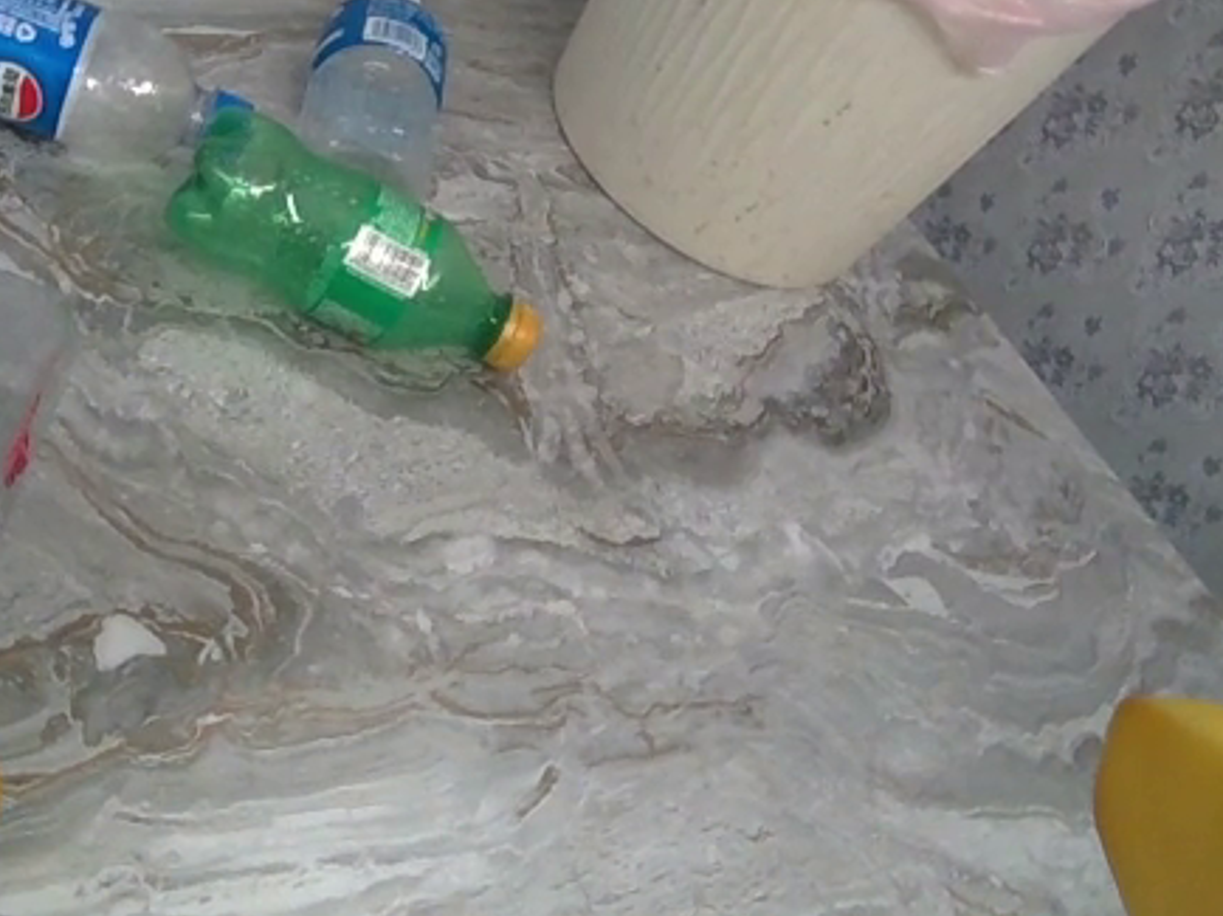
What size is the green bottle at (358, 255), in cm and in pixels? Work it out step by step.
True span ≈ 15.6 cm
Endpoints: (195, 164), (529, 351)
Span in pixels = √((529 − 195)² + (351 − 164)²) = 383 px
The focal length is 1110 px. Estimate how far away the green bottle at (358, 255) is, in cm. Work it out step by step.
Depth = focal length × true span ÷ span in pixels = 1110 × 15.6 ÷ 383 = 45.2 cm
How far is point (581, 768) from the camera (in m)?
0.394
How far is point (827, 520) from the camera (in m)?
0.531
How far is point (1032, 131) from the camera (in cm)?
77.0
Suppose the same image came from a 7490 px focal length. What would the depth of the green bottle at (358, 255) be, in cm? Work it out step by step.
Depth = focal length × true span ÷ span in pixels = 7490 × 15.6 ÷ 383 = 305.1 cm
